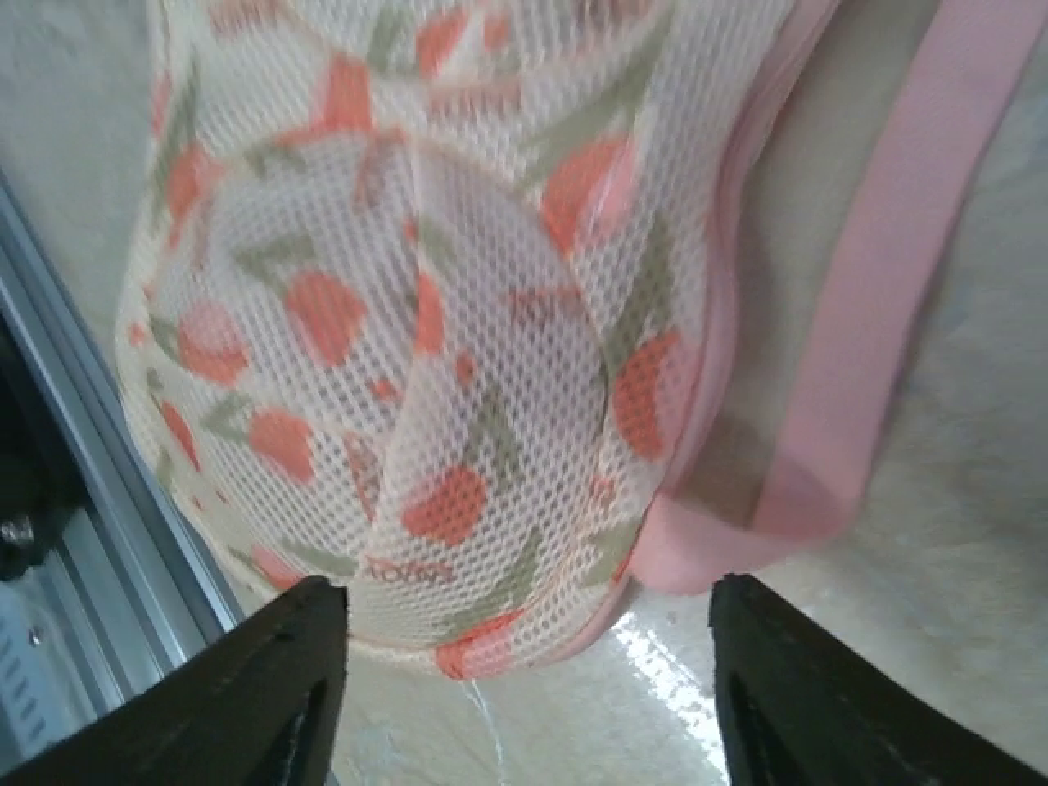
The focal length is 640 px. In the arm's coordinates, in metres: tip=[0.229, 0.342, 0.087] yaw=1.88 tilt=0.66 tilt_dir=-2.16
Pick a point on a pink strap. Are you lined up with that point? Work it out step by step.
Pink strap: pixel (966, 72)
Going straight down, the gripper lands at: (623, 555)
Error right in the picture ~ 0.068 m
Error up in the picture ~ 0.102 m
Picture right, in the arm's axes = (cos(yaw), sin(yaw)) = (cos(1.88), sin(1.88)) = (-0.304, 0.953)
Picture up, in the arm's axes = (-sin(yaw), cos(yaw)) = (-0.953, -0.304)
Move = error right * picture right + error up * picture up = 0.068 * (-0.304, 0.953) + 0.102 * (-0.953, -0.304) = (-0.118, 0.034) m
New position = tip + move = (0.229, 0.342) + (-0.118, 0.034) = (0.111, 0.376) m
Distance to move = sqrt((-0.118)**2 + 0.034**2) = 0.123 m
Lined up (within 0.02 m)? 0.123 >= 0.02, so no
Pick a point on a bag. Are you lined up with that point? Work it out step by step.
Bag: pixel (383, 410)
Going straight down, the gripper lands at: (623, 555)
Error right in the picture ~ -0.033 m
Error up in the picture ~ 0.031 m
Picture right, in the arm's axes = (cos(yaw), sin(yaw)) = (cos(1.88), sin(1.88)) = (-0.304, 0.953)
Picture up, in the arm's axes = (-sin(yaw), cos(yaw)) = (-0.953, -0.304)
Move = error right * picture right + error up * picture up = -0.033 * (-0.304, 0.953) + 0.031 * (-0.953, -0.304) = (-0.020, -0.041) m
New position = tip + move = (0.229, 0.342) + (-0.020, -0.041) = (0.209, 0.301) m
Distance to move = sqrt((-0.020)**2 + (-0.041)**2) = 0.046 m
Lined up (within 0.02 m)? 0.046 >= 0.02, so no
